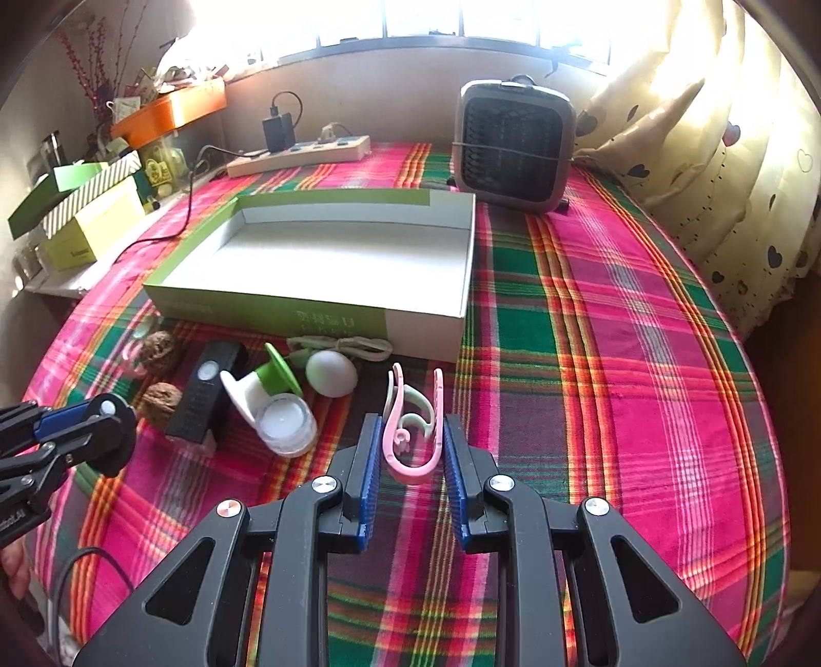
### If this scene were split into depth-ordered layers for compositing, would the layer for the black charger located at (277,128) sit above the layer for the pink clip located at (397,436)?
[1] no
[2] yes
1

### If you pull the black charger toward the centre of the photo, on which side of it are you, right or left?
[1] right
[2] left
1

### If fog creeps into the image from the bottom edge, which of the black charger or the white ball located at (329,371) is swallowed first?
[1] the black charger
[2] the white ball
2

